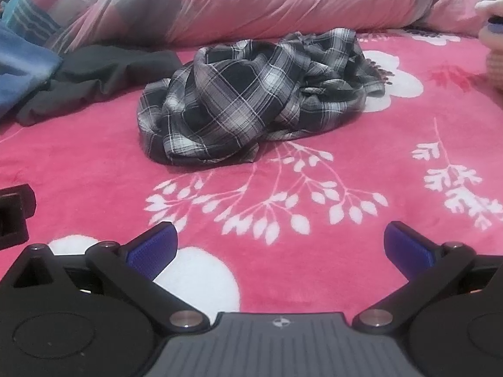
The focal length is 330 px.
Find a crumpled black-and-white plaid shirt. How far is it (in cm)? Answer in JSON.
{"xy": [253, 106], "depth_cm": 31.1}
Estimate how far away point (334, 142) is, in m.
0.356
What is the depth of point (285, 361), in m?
0.046
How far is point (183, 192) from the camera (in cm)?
28.5
